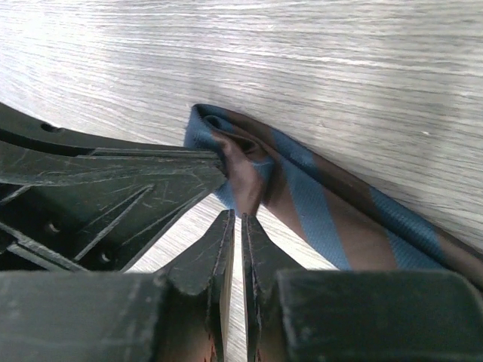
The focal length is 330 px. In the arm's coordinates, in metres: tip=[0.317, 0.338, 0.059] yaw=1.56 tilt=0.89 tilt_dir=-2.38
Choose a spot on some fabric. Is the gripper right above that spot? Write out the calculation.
Fabric: pixel (359, 228)
Where the gripper would land: (273, 202)
Gap right in the image ≈ 0.045 m
Gap up in the image ≈ -0.002 m
Image right, in the arm's axes = (cos(yaw), sin(yaw)) = (cos(1.56), sin(1.56)) = (0.011, 1.000)
Image up, in the arm's axes = (-sin(yaw), cos(yaw)) = (-1.000, 0.011)
Move = gap right × image right + gap up × image up = 0.045 × (0.011, 1.000) + (-0.002) × (-1.000, 0.011) = (0.002, 0.045) m
Target = tip + move = (0.317, 0.338) + (0.002, 0.045) = (0.319, 0.383) m
Length of the move = √(0.002² + 0.045²) = 0.045 m
Lined up (within 0.02 m)? 0.045 ≥ 0.02, so no
